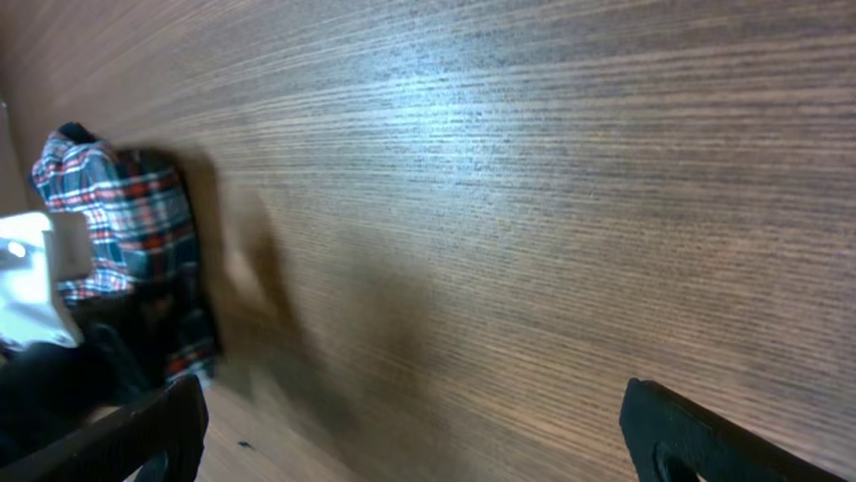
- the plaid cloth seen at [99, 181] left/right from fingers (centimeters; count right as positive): -23
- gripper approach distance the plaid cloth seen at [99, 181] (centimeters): 22
